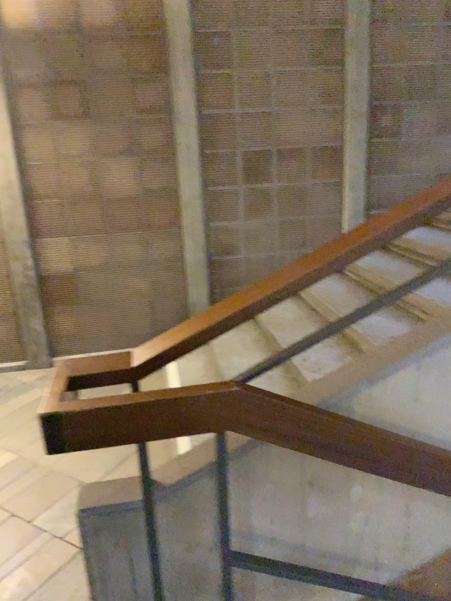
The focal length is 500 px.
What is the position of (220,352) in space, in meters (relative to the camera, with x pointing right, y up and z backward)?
(-0.02, -0.34, -2.95)

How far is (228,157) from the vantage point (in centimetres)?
352

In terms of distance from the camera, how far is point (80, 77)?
322 cm

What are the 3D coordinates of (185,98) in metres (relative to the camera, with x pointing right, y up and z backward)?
(-0.26, 1.31, -3.34)

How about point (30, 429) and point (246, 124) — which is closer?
point (30, 429)

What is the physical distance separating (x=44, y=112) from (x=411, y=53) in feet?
8.30

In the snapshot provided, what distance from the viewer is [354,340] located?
2.46 metres

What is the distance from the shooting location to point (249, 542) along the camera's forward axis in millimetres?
1553

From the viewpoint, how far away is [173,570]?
1563 millimetres

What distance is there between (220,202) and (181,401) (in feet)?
8.44

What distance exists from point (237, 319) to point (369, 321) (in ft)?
4.39

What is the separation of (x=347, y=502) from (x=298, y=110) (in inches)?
108

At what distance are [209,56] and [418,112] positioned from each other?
1544 millimetres

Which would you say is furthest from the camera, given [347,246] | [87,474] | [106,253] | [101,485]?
[106,253]

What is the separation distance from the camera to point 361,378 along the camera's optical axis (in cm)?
150

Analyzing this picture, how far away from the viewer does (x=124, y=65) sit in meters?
3.24

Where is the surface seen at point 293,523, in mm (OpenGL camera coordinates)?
(222, -737, -1601)

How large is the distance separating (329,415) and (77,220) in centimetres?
265

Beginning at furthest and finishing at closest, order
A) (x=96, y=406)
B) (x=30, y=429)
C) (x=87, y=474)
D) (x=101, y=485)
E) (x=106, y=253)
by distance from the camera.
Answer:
1. (x=106, y=253)
2. (x=30, y=429)
3. (x=87, y=474)
4. (x=101, y=485)
5. (x=96, y=406)

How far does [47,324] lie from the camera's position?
3623 mm

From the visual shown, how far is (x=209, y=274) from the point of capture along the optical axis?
3.73m

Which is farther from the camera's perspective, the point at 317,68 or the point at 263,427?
the point at 317,68

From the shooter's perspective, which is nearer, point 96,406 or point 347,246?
point 96,406
